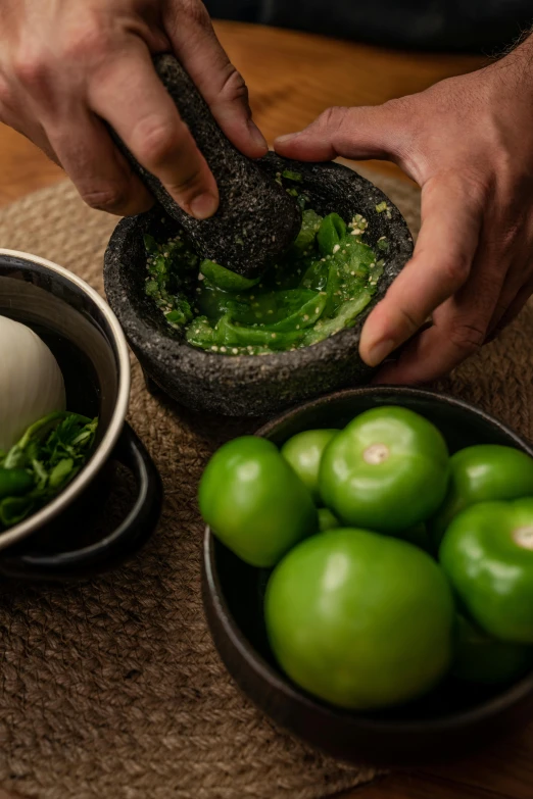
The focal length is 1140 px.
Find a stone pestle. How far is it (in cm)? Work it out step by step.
Position in the image: (239, 190)
Opposite edges: (155, 57), (268, 265)
Size in pixels = √((268 - 155)² + (265 - 57)²) = 237 px
True size ≈ 11.7 cm
Depth = focal length × true size / size in pixels = 1140 × 11.7 / 237 = 56.3 cm
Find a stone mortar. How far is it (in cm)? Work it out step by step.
Position in the image: (251, 370)
Opposite edges: (141, 361), (410, 236)
Size in pixels = √((410 - 141)² + (361 - 236)²) = 297 px
True size ≈ 14.4 cm
Depth = focal length × true size / size in pixels = 1140 × 14.4 / 297 = 55.3 cm
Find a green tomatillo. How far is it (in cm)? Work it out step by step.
Position in the image: (360, 618)
Opposite edges: (271, 578), (450, 659)
Size in pixels = √((450 - 271)² + (659 - 578)²) = 196 px
True size ≈ 7.5 cm
Depth = focal length × true size / size in pixels = 1140 × 7.5 / 196 = 43.6 cm
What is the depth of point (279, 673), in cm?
44.5
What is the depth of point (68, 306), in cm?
54.2
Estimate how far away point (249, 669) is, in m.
0.446
